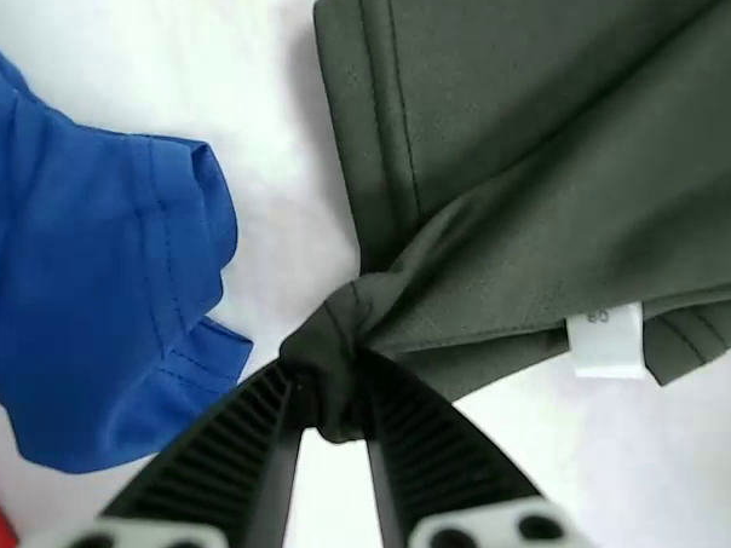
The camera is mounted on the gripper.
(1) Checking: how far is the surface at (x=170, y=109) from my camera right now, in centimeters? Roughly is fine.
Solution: ~14 cm
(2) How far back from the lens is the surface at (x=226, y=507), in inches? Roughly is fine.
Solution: ~3 in
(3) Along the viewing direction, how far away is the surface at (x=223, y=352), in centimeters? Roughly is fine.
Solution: ~16 cm
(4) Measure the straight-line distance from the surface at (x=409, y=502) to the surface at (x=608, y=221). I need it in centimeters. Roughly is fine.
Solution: ~8 cm
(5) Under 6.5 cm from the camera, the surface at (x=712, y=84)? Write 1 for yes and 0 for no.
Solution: 0
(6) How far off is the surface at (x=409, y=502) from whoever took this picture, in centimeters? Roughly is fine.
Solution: ~8 cm
